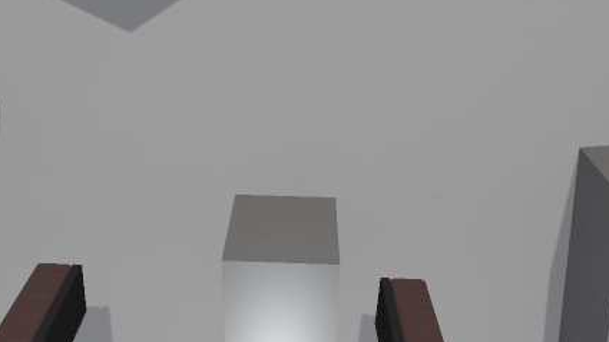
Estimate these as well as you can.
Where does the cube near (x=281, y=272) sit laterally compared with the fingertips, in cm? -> Right 1.2 centimetres.
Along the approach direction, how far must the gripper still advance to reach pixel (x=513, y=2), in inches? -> ~0.6 inches.
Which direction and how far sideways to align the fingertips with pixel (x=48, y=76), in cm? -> Left 4.3 centimetres.
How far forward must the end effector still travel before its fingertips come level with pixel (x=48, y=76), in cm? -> ~1.8 centimetres.
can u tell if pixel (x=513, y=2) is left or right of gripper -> Right.
